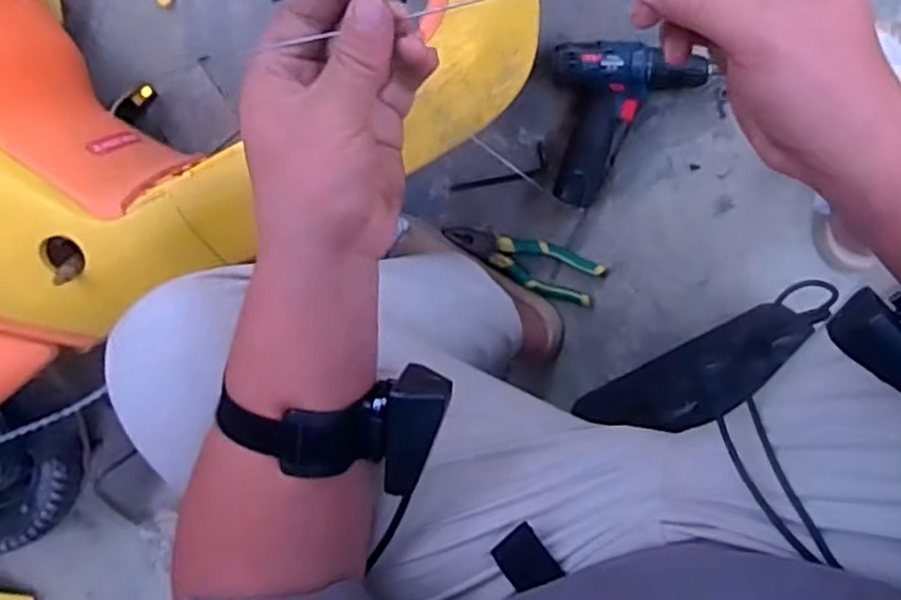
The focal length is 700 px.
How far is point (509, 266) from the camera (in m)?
0.884
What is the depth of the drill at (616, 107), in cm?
84.5
